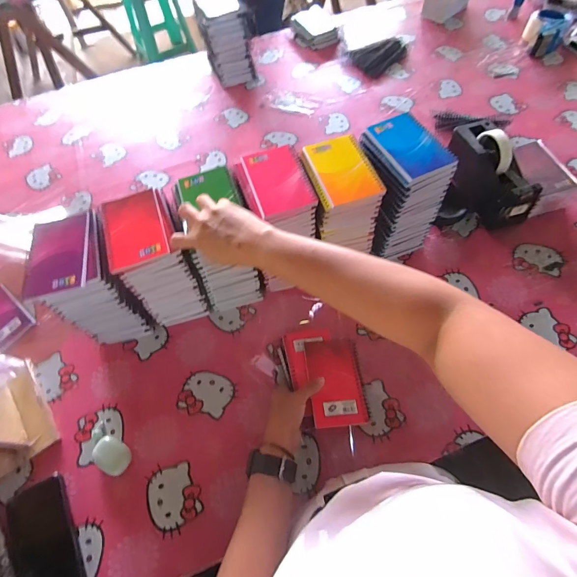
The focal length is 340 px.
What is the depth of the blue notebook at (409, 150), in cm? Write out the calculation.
Edges: (363, 134), (456, 165)
True span ≈ 15.1 cm
Span in the image = √((456 − 363)² + (165 − 134)²) = 98 px
Depth = focal length × true span ÷ span in the image = 340 × 15.1 ÷ 98 = 52.4 cm
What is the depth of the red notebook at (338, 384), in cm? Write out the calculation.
Edges: (331, 339), (343, 427)
True span ≈ 13.6 cm
Span in the image = √((343 − 331)² + (427 − 339)²) = 89 px
Depth = focal length × true span ÷ span in the image = 340 × 13.6 ÷ 89 = 52.0 cm
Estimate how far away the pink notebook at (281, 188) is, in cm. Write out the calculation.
Edges: (264, 150), (289, 215)
True span ≈ 10.5 cm
Span in the image = √((289 − 264)² + (215 − 150)²) = 70 px
Depth = focal length × true span ÷ span in the image = 340 × 10.5 ÷ 70 = 51.0 cm
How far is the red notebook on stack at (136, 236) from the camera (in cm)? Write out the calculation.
Edges: (104, 241), (171, 220)
True span ≈ 10.1 cm
Span in the image = √((171 − 104)² + (241 − 220)²) = 70 px
Depth = focal length × true span ÷ span in the image = 340 × 10.1 ÷ 70 = 49.1 cm
